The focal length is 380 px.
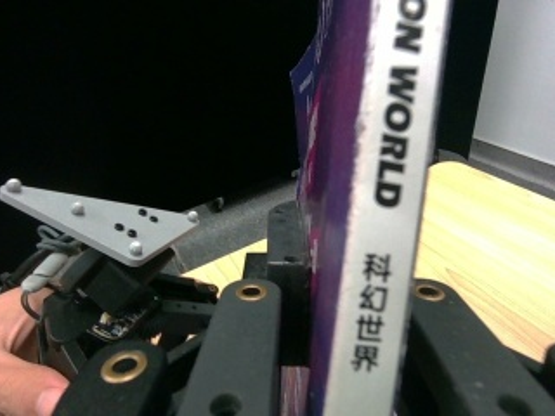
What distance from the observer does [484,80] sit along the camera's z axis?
153.2cm

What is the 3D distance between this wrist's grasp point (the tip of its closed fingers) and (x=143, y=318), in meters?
0.138

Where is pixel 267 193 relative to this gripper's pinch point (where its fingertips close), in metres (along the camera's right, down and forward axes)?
(-0.053, -0.074, 1.621)

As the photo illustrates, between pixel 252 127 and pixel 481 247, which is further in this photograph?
pixel 252 127

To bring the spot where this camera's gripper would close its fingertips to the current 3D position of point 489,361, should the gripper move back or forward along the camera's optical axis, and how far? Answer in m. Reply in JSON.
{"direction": "back", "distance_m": 0.057}

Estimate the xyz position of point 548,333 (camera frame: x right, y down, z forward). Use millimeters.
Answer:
(216, 100, 294)

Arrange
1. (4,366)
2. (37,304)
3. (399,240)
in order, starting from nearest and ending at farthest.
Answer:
(399,240), (4,366), (37,304)

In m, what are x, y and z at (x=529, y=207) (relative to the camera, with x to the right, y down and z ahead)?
(0.292, -0.001, 0.429)

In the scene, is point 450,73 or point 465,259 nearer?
point 465,259

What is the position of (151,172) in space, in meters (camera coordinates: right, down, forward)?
(-0.433, -0.123, 1.305)

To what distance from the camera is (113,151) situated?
3.932ft

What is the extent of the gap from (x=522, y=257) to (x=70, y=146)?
116.7 cm

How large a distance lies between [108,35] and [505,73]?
1414mm

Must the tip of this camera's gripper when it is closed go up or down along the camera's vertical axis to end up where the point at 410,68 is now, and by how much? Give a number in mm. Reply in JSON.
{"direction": "up", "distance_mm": 23}

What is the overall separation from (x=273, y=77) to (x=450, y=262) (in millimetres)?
1113

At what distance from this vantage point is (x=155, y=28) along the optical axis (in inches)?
42.19

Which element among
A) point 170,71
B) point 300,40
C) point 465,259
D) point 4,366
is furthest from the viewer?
point 300,40

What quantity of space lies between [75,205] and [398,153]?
175 mm

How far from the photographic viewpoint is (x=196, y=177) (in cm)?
140.9

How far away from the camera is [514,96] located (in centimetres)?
145.3

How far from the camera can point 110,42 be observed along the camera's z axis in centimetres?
103.4

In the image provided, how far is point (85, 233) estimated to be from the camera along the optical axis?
0.580ft

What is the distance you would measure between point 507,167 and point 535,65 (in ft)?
1.399

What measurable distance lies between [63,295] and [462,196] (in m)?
0.441

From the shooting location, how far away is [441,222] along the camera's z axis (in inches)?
16.92

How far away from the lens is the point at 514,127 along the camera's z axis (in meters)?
1.504

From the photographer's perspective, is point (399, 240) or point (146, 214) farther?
point (146, 214)
